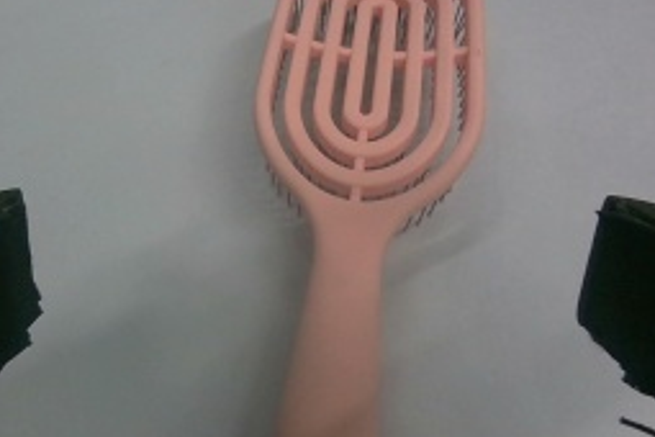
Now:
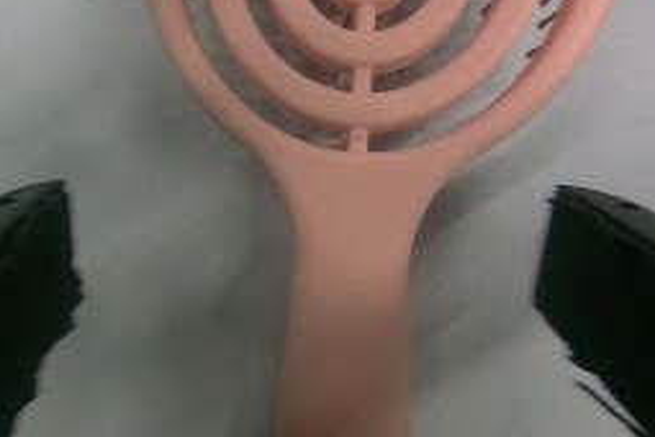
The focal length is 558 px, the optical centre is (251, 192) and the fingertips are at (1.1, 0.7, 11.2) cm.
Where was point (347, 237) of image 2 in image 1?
[345, 245]
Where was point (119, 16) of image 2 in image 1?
[220, 149]
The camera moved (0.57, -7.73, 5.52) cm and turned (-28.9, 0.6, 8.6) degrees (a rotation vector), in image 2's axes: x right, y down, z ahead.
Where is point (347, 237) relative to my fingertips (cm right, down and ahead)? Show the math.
Match in image 1: (345, 245)
Lens distortion: small
Corrected for the turn = (345, 245) rotated by (28.9, -0.6, -8.6) degrees = (332, -65)
Parallax in y = -65 - 237 = -302 px
Pixels from centre = -65 - 192 = -257 px
Depth = (focal length × move down - pixels from centre × move ahead) / parallax = (558 × (-7.73) - (-257) × 5.52) / (-302) = (-4313.34 - (-1418.64)) / (-302) = -2894.7 / (-302) = 9.6 cm
Right of the camera = (x - centre x) × depth / focal length = (347 - 251) × 9.6 / 558 = 1.7 cm
Down from the camera = (y - centre y) × depth / focal length = (237 - 192) × 9.6 / 558 = 0.8 cm
From the fingertips = (right, down, depth) - fingertips = (1.7, 0.8, 9.6) - (1.1, 0.7, 11.2) = (0.6, 0.1, -1.6) cm
Between the fingers? yes
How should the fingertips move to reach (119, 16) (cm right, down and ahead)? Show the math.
Match in image 1: (220, 149)
Lens distortion: small
Corrected for the turn = (220, 149) rotated by (28.9, -0.6, -8.6) degrees = (176, -166)
Parallax in y = -166 - 16 = -182 px
Pixels from centre = -166 - 192 = -358 px
Depth = (focal length × move down - pixels from centre × move ahead) / parallax = (558 × (-7.73) - (-358) × 5.52) / (-182) = (-4313.34 - (-1976.16)) / (-182) = -2337.18 / (-182) = 12.8 cm
Right of the camera = (x - centre x) × depth / focal length = (119 - 251) × 12.8 / 558 = -3.0 cm
Down from the camera = (y - centre y) × depth / focal length = (16 - 192) × 12.8 / 558 = -4.0 cm
From the fingertips = (right, down, depth) - fingertips = (-3.0, -4.0, 12.8) - (1.1, 0.7, 11.2) = (-4.1, -4.7, 1.6) cm
Between the fingers? no
